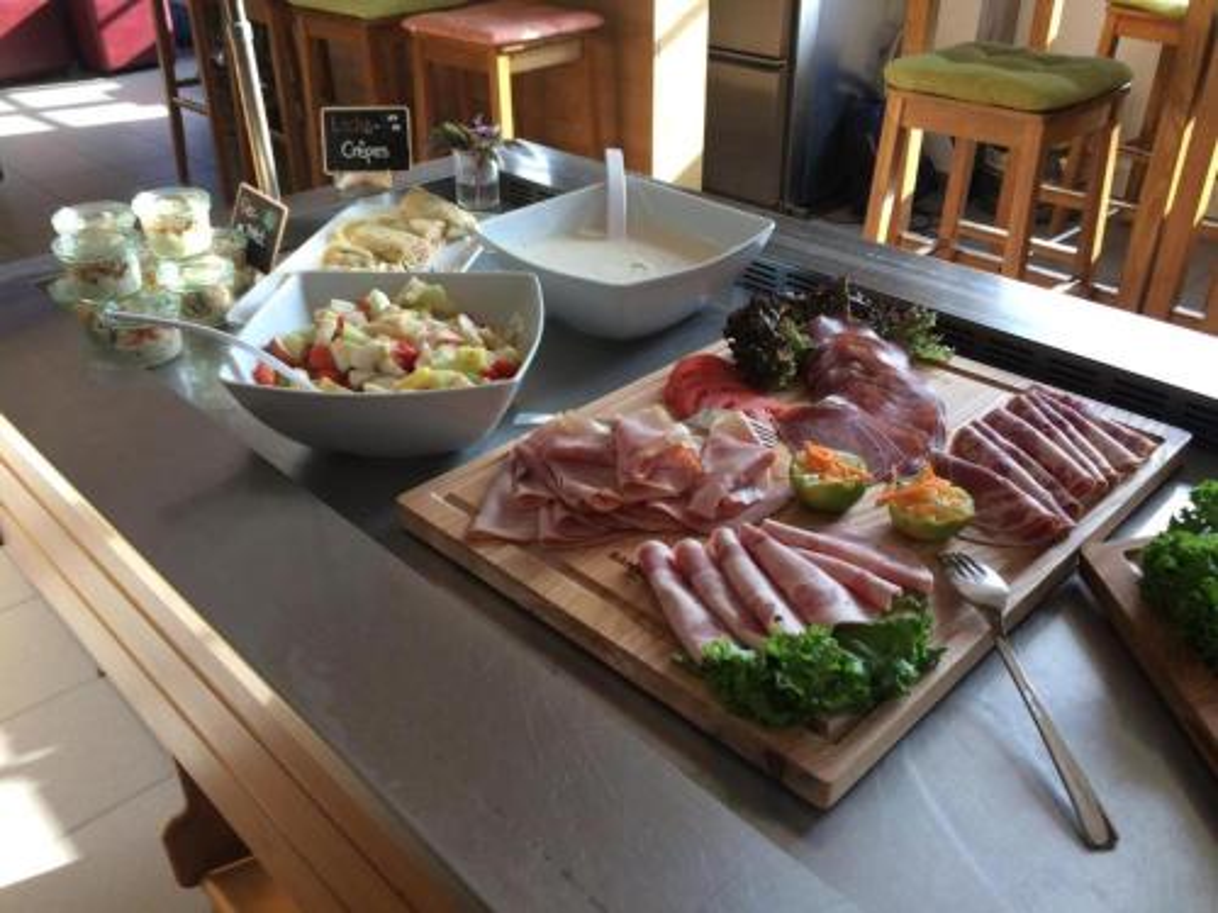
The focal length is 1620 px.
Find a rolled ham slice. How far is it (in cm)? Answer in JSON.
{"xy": [858, 556], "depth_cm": 101.6}
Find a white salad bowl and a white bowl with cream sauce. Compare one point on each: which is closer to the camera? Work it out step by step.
White salad bowl: pixel (388, 407), depth ≈ 110.2 cm
White bowl with cream sauce: pixel (632, 264), depth ≈ 139.8 cm
Depths: 110.2 < 139.8
Closer to the camera: white salad bowl
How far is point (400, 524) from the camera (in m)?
1.117
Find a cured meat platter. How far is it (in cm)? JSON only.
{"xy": [649, 646], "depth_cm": 97.8}
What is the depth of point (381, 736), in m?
0.897
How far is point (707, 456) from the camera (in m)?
1.105
